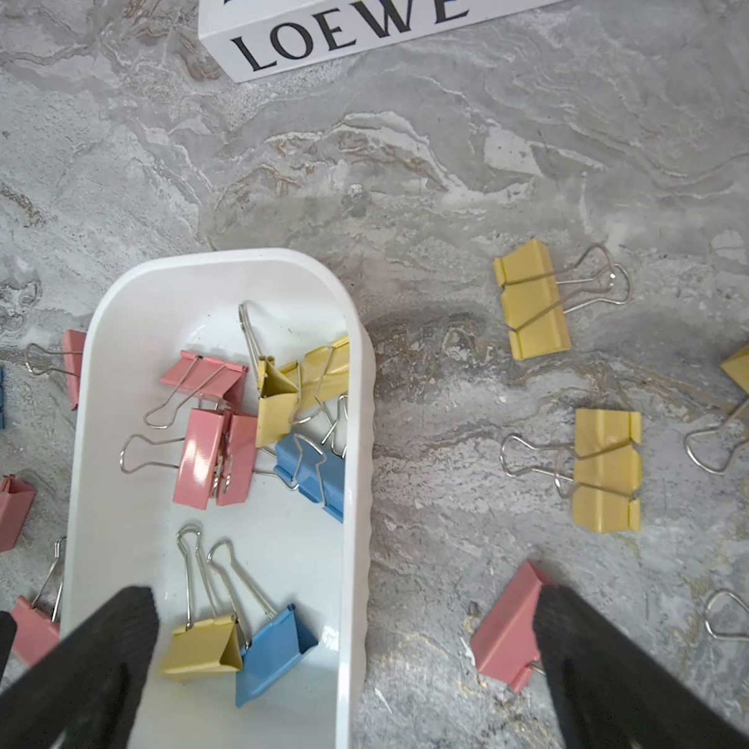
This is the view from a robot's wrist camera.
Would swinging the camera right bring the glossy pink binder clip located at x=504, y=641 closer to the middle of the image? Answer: yes
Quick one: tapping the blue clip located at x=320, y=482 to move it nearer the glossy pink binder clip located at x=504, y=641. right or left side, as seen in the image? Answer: left
